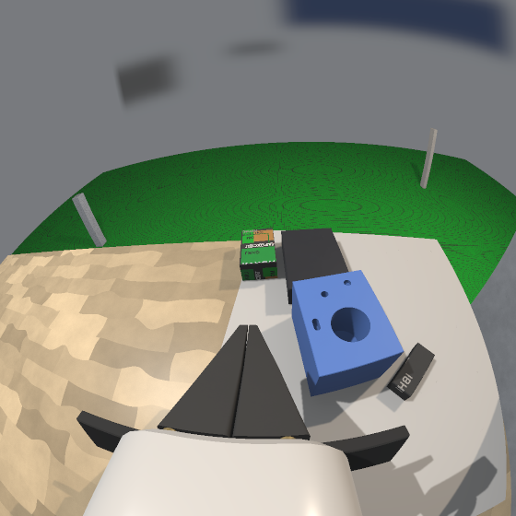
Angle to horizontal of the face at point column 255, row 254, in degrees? 0
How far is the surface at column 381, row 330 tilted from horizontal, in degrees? 0
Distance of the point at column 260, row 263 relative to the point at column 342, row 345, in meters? 0.15
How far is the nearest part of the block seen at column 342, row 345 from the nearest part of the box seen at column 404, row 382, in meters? 0.01
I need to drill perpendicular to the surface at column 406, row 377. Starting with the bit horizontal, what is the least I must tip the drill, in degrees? 90
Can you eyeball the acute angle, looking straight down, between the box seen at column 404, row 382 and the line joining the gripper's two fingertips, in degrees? 39
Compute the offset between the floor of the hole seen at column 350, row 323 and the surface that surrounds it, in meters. 0.04
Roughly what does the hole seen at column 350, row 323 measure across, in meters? 0.03
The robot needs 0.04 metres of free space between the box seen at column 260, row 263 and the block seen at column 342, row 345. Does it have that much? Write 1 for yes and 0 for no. 1
